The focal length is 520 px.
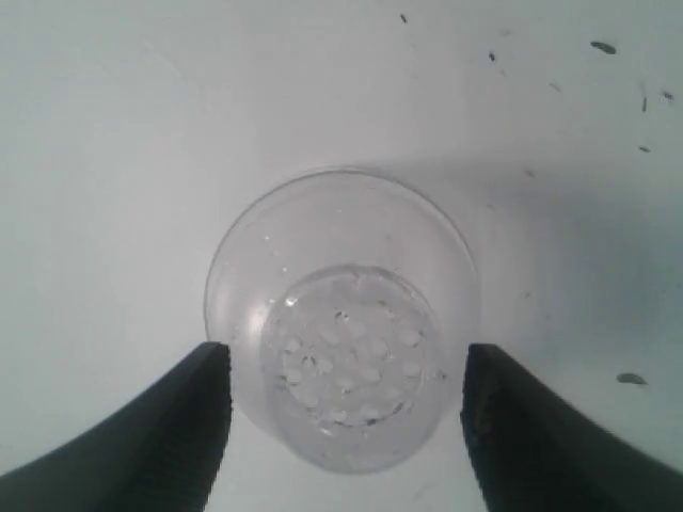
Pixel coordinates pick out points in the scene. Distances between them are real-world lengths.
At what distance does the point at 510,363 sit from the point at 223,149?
0.374 feet

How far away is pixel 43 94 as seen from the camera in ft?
0.561

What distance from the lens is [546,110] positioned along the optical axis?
17.5 centimetres

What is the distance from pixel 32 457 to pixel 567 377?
7.47 inches

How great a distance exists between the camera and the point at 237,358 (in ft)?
0.563

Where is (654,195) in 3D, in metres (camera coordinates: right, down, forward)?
(0.106, -0.012, 0.179)

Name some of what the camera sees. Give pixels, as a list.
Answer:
- cap [342,320]

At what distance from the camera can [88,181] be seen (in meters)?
0.175

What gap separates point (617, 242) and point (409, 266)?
0.236 feet

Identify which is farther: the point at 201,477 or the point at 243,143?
the point at 243,143

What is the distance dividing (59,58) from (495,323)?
0.168 meters

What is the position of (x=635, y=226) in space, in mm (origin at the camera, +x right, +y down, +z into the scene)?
(100, -2, 180)

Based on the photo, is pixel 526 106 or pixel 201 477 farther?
pixel 526 106

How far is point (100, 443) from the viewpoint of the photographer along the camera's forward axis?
0.075 m

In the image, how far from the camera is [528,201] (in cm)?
17.8

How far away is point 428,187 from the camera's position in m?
0.176

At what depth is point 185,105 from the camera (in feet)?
0.567
